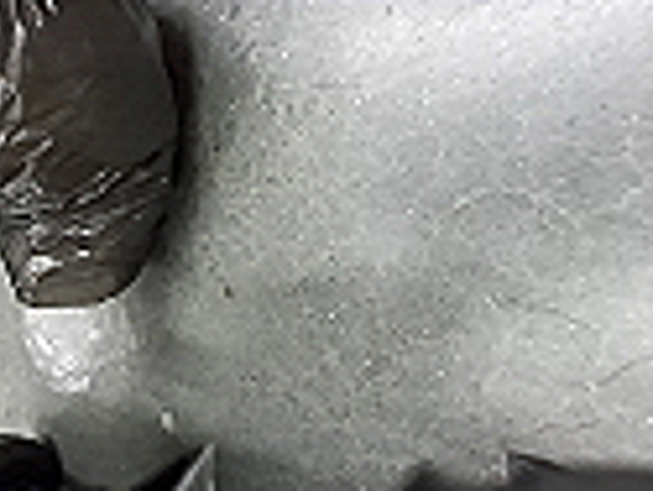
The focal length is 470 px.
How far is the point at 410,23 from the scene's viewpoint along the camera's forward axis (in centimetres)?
31.0

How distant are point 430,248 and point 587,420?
13.2cm

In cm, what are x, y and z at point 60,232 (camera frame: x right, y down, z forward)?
(-21.8, -1.1, 37.1)

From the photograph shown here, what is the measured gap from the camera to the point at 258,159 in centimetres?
38.0

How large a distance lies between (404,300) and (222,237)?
17.2 centimetres

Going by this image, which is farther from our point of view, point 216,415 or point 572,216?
point 216,415

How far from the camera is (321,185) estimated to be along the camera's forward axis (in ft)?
1.16

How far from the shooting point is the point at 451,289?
1.028ft

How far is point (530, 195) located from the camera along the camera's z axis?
11.21 inches

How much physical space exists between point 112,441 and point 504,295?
47.2 cm

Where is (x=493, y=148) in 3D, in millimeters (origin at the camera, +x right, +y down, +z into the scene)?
(100, -58, 292)

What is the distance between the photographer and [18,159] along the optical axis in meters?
0.33

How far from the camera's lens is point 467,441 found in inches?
12.53

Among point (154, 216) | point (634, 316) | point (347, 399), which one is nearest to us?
point (634, 316)

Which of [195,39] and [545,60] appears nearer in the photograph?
[545,60]

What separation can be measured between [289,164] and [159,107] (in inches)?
4.69

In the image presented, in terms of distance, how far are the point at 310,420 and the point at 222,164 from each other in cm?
22.6

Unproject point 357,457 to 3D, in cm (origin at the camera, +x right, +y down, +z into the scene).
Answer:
(2.3, 16.2, 36.2)

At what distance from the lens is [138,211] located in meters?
0.39

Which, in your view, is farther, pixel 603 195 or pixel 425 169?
pixel 425 169

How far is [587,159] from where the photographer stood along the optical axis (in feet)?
0.88

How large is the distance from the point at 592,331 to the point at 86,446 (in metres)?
0.57

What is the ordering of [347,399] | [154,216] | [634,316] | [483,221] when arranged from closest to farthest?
1. [634,316]
2. [483,221]
3. [347,399]
4. [154,216]
